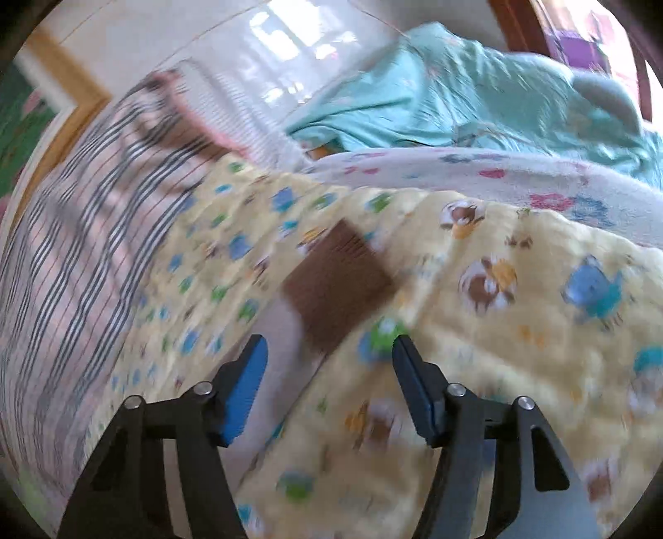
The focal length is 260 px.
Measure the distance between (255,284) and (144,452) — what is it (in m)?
0.216

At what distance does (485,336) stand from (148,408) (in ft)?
0.462

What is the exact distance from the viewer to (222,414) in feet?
0.218

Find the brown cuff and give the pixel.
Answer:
(338, 286)

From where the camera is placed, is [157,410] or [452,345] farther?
[452,345]

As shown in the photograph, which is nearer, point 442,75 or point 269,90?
point 269,90

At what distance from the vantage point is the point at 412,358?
0.295ft

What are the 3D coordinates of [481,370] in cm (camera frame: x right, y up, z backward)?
(6.8, -4.3, -9.4)

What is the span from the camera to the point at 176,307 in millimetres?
321

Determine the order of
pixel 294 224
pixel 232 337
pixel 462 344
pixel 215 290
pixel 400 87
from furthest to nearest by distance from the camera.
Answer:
pixel 400 87
pixel 215 290
pixel 294 224
pixel 232 337
pixel 462 344

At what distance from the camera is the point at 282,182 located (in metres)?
0.321

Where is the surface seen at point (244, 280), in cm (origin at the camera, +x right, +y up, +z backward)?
(-9.4, -0.7, -27.5)

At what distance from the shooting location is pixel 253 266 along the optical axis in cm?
27.7

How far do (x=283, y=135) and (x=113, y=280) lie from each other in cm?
44.8

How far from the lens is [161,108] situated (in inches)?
12.67

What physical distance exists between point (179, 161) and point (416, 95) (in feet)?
2.315

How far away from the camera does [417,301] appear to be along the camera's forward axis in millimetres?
133

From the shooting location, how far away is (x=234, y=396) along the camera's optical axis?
74 millimetres
